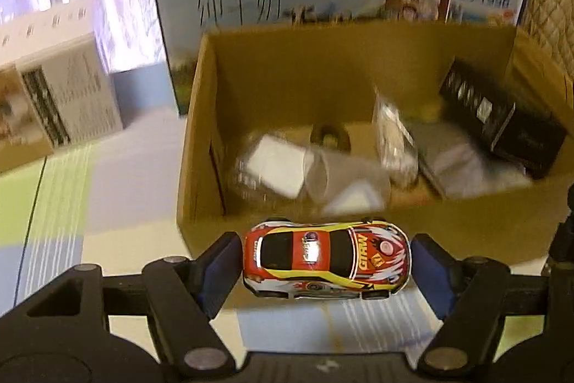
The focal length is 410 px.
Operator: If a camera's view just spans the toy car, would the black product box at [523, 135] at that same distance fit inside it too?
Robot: No
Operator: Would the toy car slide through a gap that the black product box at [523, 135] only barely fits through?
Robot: Yes
